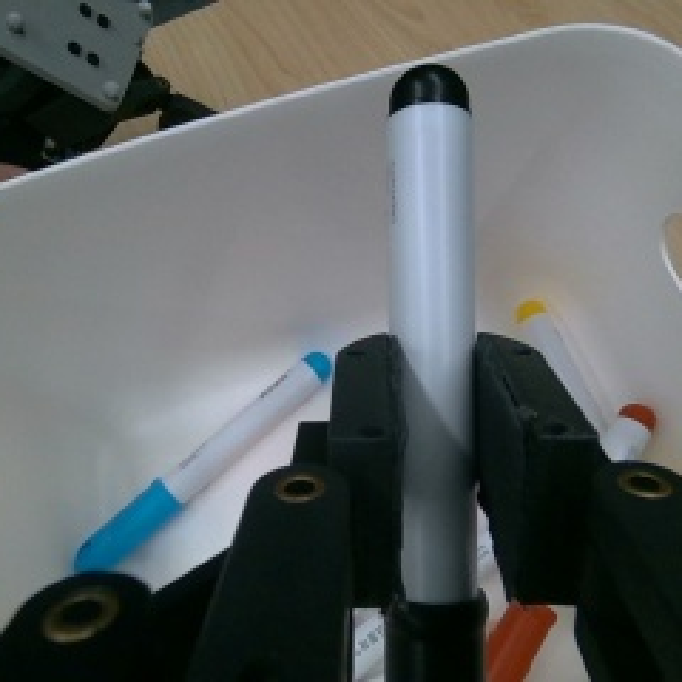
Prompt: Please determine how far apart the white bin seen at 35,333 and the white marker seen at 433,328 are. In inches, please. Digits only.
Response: 7.1

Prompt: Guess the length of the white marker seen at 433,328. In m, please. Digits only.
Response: 0.088

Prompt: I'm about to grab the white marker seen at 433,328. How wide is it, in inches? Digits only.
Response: 0.5

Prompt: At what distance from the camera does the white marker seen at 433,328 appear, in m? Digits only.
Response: 0.099

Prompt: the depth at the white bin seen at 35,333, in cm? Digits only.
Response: 22.1

